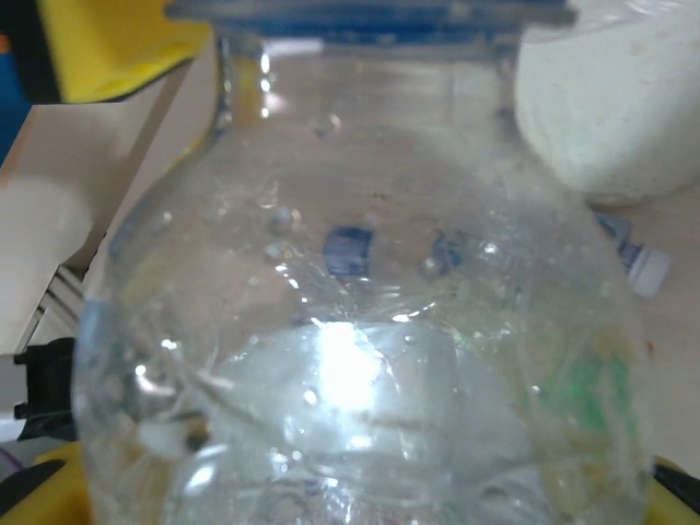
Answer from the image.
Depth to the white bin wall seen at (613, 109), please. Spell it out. Nineteen centimetres.
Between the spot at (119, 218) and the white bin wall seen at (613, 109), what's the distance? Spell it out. Sixty-four centimetres.
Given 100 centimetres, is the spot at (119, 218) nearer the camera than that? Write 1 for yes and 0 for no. 1
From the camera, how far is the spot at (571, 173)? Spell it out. Twenty-seven centimetres.
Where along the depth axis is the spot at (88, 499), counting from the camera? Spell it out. Six centimetres.
